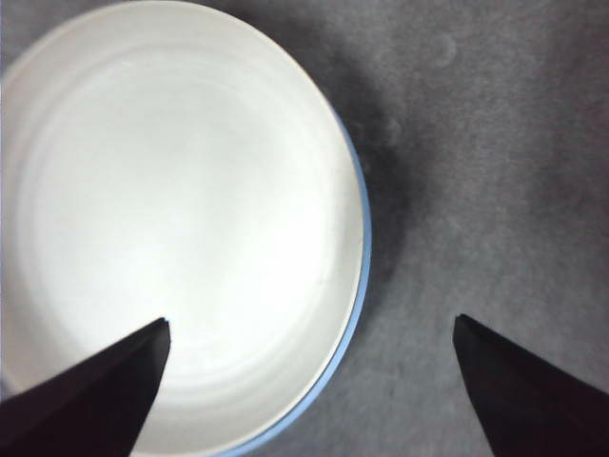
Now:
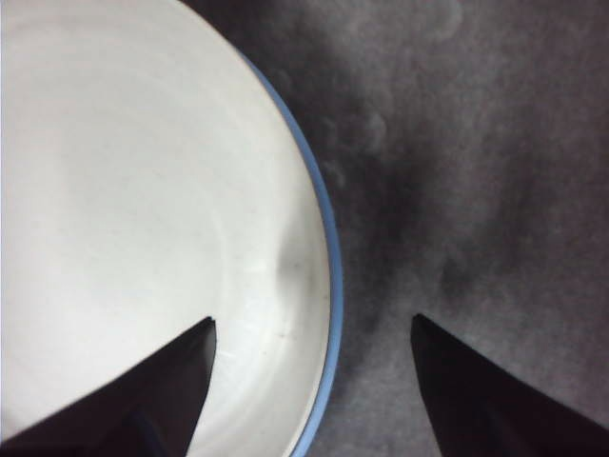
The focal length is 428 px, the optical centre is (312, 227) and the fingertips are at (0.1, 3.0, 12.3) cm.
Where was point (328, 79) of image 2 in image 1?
[358, 93]
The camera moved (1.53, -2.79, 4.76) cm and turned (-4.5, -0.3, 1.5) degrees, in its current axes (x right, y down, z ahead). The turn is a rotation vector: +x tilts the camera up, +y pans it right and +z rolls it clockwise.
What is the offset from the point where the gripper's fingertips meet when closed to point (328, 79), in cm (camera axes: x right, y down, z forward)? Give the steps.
Match in image 1: (358, 93)
Lens distortion: small
With the camera's turn undone = (358, 93) rotated by (4.5, 0.3, -1.5) degrees = (358, 54)
Disparity in x = 358 - 328 = 30 px
Pixels from centre = 358 - 312 = 46 px
Depth = (focal length · move right - pixels from centre · move ahead) / disparity = (428 · 1.53 - 46 · 4.76) / 30 = (654.84 - 218.96) / 30 = 435.88 / 30 = 14.5 cm
Right of the camera = (x - centre x) · depth / focal length = (328 - 312) · 14.5 / 428 = 0.5 cm
Down from the camera = (y - centre y) · depth / focal length = (79 - 227) · 14.5 / 428 = -5.0 cm
Offset = (right, down, depth) - fingertips = (0.5, -5.0, 14.5) - (0.1, 3.0, 12.3) = (0.4, -8.0, 2.2) cm
Between the fingers? no
